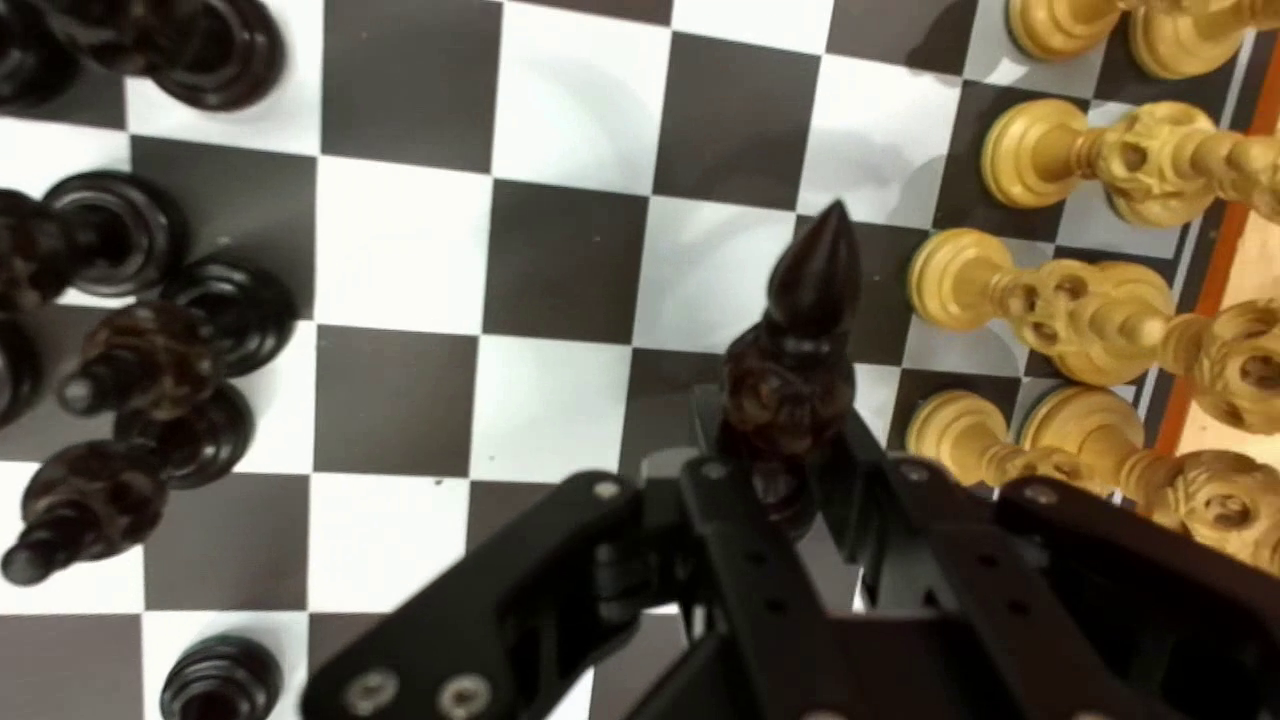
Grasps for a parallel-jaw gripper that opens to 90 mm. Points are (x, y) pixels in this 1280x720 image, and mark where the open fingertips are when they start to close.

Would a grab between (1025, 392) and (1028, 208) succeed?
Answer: Yes

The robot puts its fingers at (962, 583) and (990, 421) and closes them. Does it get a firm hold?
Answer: No

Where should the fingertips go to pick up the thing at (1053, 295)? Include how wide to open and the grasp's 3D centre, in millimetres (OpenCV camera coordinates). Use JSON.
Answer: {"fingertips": [[1016, 391], [1066, 208]], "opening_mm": 43, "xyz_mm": [93, -14, 170]}

